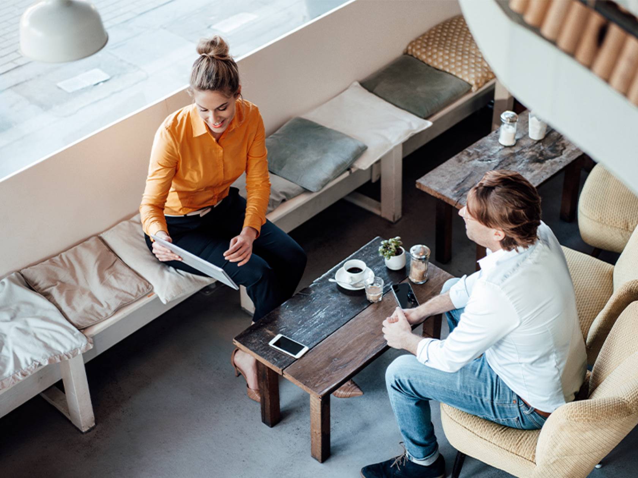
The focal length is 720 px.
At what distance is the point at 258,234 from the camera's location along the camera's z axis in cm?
308

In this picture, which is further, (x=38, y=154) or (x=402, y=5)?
(x=402, y=5)

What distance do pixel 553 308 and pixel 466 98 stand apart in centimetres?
250

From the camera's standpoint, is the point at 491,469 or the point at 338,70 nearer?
the point at 491,469

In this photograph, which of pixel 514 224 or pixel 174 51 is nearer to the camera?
pixel 514 224

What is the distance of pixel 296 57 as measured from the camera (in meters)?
3.93

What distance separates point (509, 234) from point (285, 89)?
2199 mm

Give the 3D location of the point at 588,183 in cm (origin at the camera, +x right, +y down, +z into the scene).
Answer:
(126, -26, 337)

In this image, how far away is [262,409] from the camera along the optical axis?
2.95 m

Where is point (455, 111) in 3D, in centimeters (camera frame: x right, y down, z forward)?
(85, -80, 452)

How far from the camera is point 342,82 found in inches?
169

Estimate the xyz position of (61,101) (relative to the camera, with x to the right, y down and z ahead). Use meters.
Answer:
(-1.23, -0.66, 3.43)

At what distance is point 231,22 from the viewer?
4.00 meters

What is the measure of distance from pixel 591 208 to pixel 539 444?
1.48 meters

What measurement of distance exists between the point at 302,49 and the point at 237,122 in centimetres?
117

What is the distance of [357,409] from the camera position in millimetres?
3027

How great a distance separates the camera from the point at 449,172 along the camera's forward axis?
141 inches

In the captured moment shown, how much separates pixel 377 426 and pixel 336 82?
2.13 m

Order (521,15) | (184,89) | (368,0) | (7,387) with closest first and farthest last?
(521,15), (7,387), (184,89), (368,0)

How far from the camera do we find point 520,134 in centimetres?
378

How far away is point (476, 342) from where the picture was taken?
209 cm

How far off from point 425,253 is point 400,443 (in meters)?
0.77

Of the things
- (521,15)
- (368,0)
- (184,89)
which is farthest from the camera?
(368,0)
